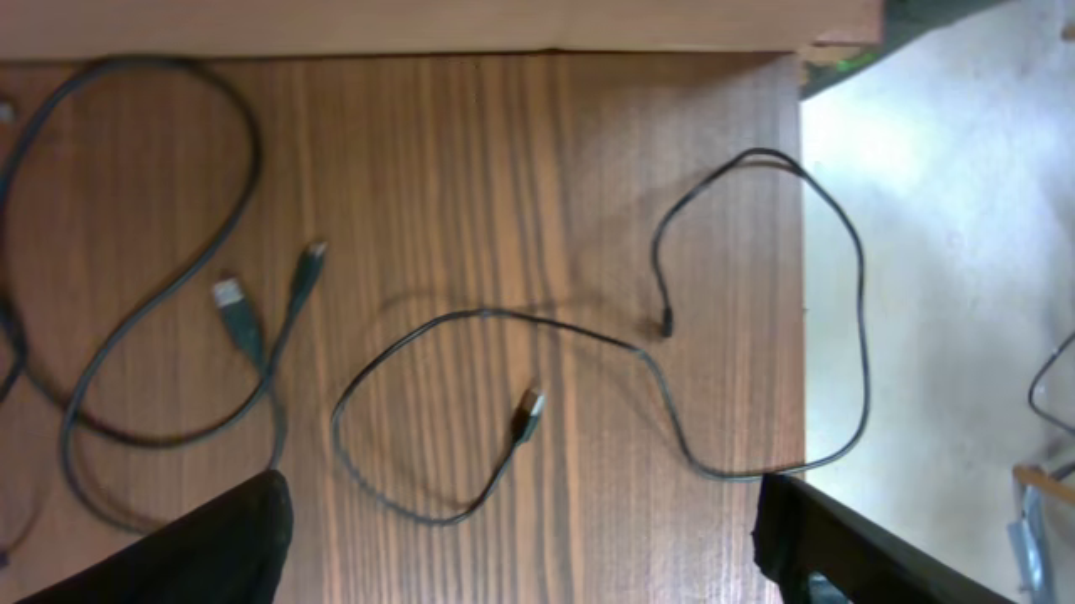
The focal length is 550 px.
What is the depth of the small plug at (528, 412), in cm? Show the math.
Actual span ≈ 3.2 cm
Edge pixels: (514, 441), (539, 392)
Apparent span = √((539 - 514)² + (441 - 392)²) = 55 px
Distance from the camera = focal length · actual span / apparent span = 550 · 3.2 / 55 = 32.0 cm
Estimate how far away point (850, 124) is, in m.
1.15
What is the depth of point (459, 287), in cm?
30.9
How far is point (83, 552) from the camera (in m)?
0.30
